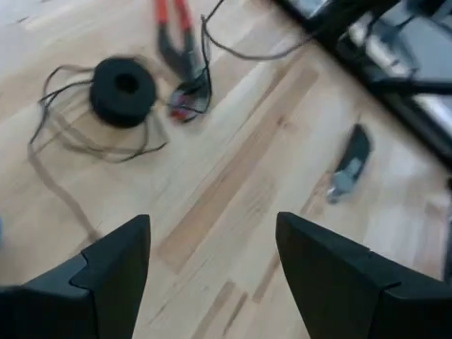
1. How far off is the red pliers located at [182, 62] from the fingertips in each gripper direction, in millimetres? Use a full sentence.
Getting the fingertips onto the red pliers located at [182, 62] requires moving 11 millimeters to the left, 54 millimeters up and 327 millimeters forward.
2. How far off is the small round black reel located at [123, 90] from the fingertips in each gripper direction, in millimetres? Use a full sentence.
Getting the fingertips onto the small round black reel located at [123, 90] requires moving 72 millimeters to the left, 27 millimeters up and 238 millimeters forward.
